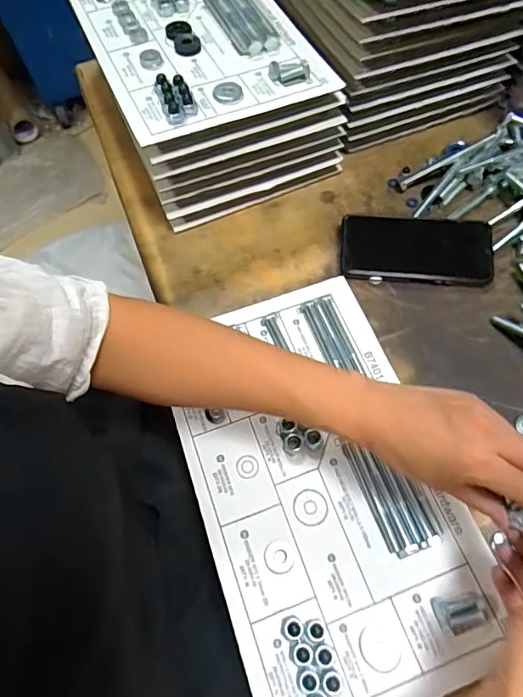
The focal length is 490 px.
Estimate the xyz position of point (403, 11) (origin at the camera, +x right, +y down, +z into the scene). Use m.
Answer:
(0.145, -0.345, 0.500)

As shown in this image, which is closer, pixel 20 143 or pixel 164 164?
pixel 164 164

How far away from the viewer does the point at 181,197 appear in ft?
1.813

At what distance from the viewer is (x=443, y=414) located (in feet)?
1.089

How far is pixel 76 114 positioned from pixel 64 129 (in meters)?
0.064

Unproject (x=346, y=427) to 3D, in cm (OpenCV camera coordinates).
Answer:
(6.1, 5.7, 35.2)

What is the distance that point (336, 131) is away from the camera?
56.5 cm

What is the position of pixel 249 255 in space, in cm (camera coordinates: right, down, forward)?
(-1.4, -10.9, 57.1)

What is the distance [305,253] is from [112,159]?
29.1cm

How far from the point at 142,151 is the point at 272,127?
0.470ft

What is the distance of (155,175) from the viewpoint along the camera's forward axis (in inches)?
19.90

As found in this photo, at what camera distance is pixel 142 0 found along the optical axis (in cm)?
59.8

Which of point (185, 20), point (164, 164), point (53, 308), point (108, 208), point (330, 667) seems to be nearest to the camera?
point (53, 308)

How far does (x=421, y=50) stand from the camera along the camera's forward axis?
21.50 inches

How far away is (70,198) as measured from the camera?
1.562m

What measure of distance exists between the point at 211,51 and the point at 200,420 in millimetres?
414

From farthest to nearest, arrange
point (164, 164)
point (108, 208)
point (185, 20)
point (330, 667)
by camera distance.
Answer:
point (108, 208)
point (185, 20)
point (164, 164)
point (330, 667)

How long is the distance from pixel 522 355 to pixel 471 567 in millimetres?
217

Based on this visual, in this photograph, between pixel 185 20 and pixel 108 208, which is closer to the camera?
pixel 185 20

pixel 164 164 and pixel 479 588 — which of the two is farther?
pixel 164 164

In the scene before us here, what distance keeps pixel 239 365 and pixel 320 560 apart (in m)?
0.194

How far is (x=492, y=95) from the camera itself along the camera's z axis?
25.52 inches

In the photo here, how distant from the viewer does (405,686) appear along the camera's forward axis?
37.7 centimetres
